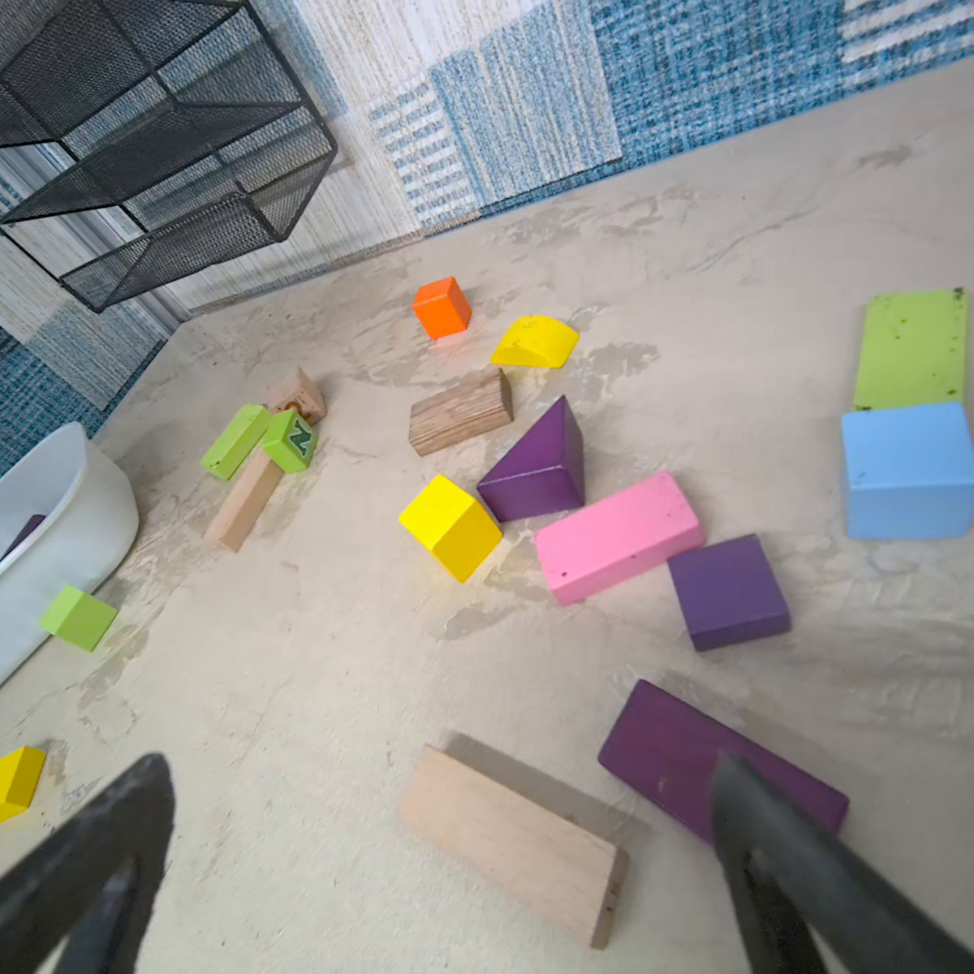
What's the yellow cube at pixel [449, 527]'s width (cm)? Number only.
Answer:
4
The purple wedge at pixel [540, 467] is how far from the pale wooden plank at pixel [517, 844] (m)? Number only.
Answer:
0.13
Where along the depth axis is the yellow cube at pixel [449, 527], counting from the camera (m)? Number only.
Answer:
0.24
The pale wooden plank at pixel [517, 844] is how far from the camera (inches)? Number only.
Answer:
7
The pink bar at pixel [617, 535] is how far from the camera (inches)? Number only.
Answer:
9
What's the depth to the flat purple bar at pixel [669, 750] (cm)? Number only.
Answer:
17
